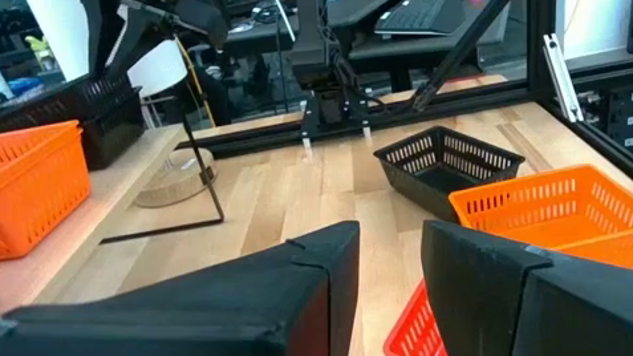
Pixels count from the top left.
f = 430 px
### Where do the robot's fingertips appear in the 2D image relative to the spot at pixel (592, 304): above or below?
above

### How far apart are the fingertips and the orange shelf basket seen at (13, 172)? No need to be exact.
approximately 12 inches

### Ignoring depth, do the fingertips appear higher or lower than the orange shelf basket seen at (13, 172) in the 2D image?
lower

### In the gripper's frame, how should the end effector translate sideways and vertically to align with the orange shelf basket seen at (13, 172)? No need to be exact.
9 inches to the left, 2 inches down

